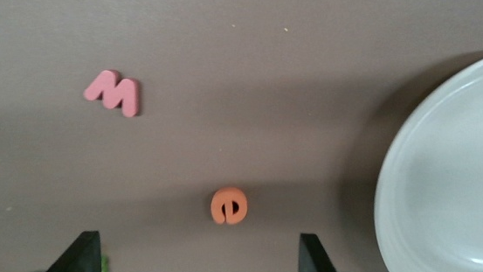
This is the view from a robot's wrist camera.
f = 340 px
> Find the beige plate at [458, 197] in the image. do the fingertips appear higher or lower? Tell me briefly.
In the image, the fingertips appear lower than the beige plate at [458, 197].
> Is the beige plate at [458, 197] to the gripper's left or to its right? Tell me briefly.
From what I can see, right.
